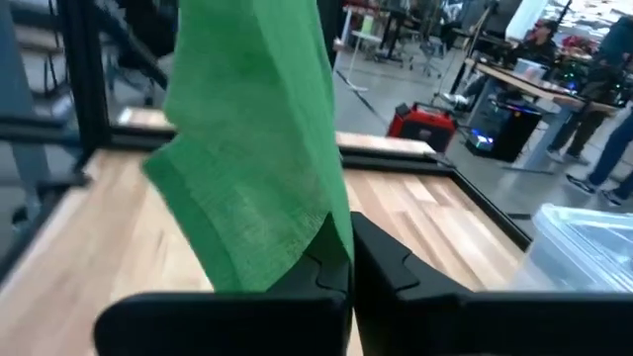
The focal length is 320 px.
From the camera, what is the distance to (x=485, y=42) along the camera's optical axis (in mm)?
3592

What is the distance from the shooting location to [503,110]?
3141 millimetres

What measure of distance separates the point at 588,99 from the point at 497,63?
957mm

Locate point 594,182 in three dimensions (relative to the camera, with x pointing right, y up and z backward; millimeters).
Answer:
(2756, -69, -3103)

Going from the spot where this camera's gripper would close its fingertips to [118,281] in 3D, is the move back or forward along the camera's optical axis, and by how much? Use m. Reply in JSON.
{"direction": "forward", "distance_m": 0.239}

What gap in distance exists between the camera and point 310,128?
0.11 meters

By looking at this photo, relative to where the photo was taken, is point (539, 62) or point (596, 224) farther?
point (539, 62)

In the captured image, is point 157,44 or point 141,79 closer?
point 157,44

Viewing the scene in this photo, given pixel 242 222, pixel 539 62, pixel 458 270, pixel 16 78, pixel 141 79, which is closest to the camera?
pixel 242 222

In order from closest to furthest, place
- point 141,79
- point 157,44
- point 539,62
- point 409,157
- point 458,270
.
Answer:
1. point 458,270
2. point 409,157
3. point 157,44
4. point 141,79
5. point 539,62

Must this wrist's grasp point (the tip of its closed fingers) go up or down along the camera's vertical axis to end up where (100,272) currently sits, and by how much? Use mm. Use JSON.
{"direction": "down", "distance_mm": 90}

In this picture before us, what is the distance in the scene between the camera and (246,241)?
0.12 m

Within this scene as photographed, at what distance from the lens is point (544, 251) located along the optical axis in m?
0.36

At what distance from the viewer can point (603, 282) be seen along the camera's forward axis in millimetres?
298

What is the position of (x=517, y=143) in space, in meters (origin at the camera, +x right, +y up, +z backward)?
(2.040, 0.318, -3.181)

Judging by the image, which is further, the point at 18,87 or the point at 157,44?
the point at 157,44

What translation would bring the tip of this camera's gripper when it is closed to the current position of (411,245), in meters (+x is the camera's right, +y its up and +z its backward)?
(0.145, -0.094, -0.401)

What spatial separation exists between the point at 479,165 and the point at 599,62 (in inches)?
54.97

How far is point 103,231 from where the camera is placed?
0.40 meters

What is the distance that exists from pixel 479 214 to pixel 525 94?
321.6 cm

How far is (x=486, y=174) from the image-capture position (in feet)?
9.42

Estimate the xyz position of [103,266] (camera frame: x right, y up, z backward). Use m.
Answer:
(-0.240, -0.103, -0.358)

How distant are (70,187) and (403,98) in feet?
13.97

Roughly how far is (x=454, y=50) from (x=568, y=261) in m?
5.17

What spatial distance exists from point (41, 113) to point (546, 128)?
3928 mm

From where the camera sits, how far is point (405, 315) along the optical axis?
0.182 ft

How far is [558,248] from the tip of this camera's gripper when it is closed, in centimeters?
35.1
